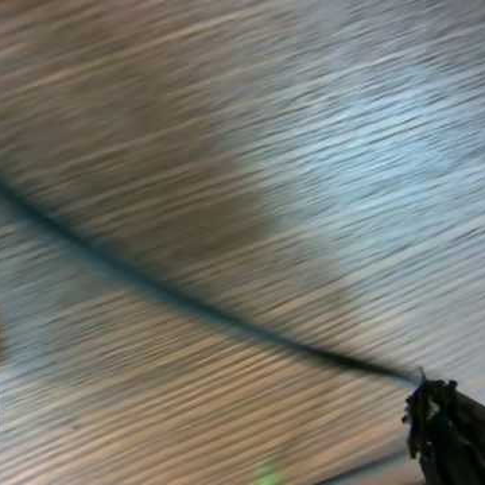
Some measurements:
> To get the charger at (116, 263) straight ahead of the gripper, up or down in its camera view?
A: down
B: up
B
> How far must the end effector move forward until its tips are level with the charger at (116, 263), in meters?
0.016 metres
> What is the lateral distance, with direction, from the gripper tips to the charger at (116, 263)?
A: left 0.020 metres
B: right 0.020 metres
A
